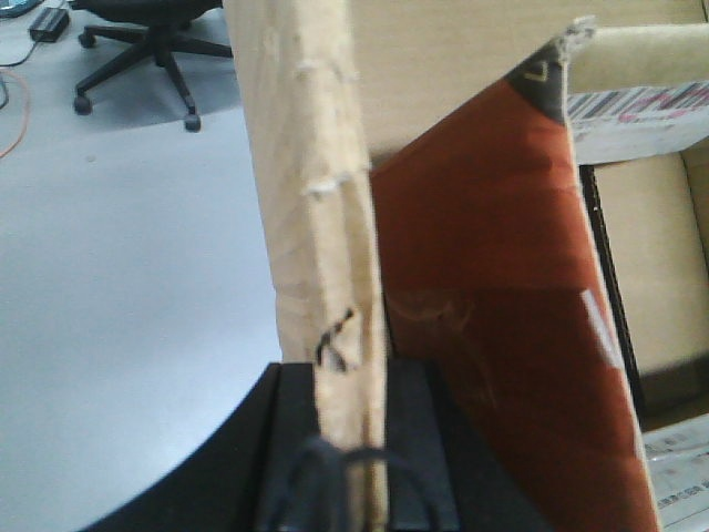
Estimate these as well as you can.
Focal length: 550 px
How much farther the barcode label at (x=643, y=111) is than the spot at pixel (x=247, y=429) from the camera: 13.8 cm.
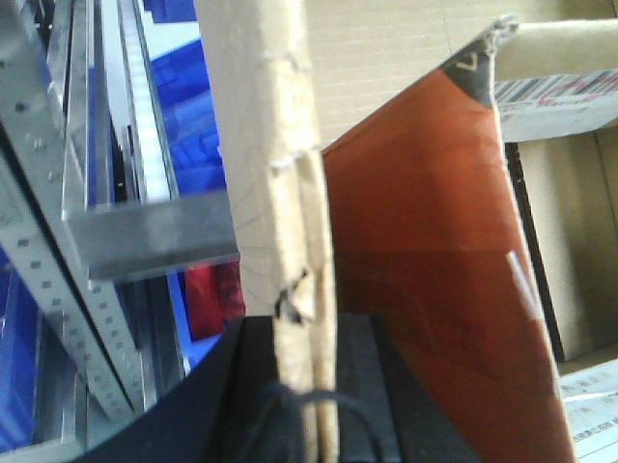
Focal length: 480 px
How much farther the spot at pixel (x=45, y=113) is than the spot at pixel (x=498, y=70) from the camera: 25.8 cm.
